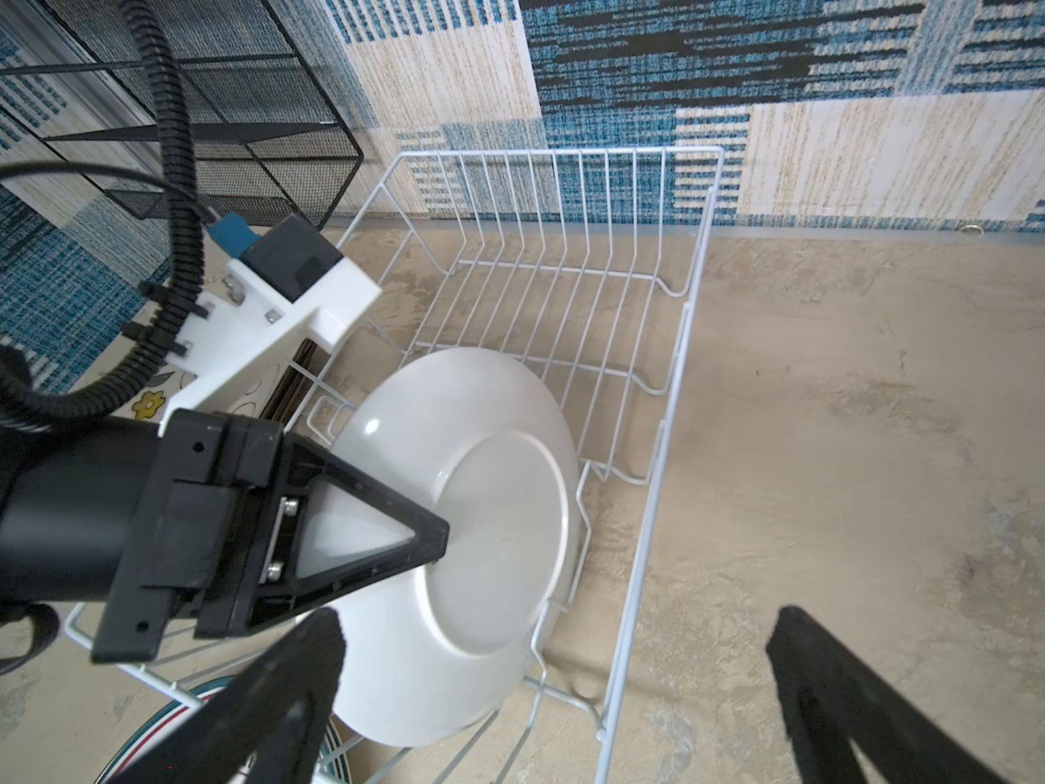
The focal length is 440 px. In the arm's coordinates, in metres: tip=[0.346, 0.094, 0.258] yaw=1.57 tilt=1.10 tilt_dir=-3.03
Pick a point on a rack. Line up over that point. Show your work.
Rack: pixel (580, 319)
Where the gripper would land: (631, 694)
Gap right in the image ~ -0.019 m
Gap up in the image ~ 0.303 m
Image right, in the arm's axes = (cos(yaw), sin(yaw)) = (cos(1.57), sin(1.57)) = (0.001, 1.000)
Image up, in the arm's axes = (-sin(yaw), cos(yaw)) = (-1.000, 0.001)
Move = gap right * image right + gap up * image up = -0.019 * (0.001, 1.000) + 0.303 * (-1.000, 0.001) = (-0.303, -0.019) m
Target = tip + move = (0.346, 0.094) + (-0.303, -0.019) = (0.043, 0.075) m
Length of the move = sqrt((-0.303)**2 + (-0.019)**2) = 0.304 m
Lined up already (within 0.02 m)? 0.304 >= 0.02, so no
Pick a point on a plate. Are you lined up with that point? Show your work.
Plate: pixel (458, 431)
Where the gripper would land: (631, 694)
Gap right in the image ~ -0.064 m
Gap up in the image ~ 0.098 m
Image right, in the arm's axes = (cos(yaw), sin(yaw)) = (cos(1.57), sin(1.57)) = (0.001, 1.000)
Image up, in the arm's axes = (-sin(yaw), cos(yaw)) = (-1.000, 0.001)
Move = gap right * image right + gap up * image up = -0.064 * (0.001, 1.000) + 0.098 * (-1.000, 0.001) = (-0.098, -0.064) m
Target = tip + move = (0.346, 0.094) + (-0.098, -0.064) = (0.248, 0.030) m
Length of the move = sqrt((-0.098)**2 + (-0.064)**2) = 0.117 m
Lined up (within 0.02 m)? 0.117 >= 0.02, so no
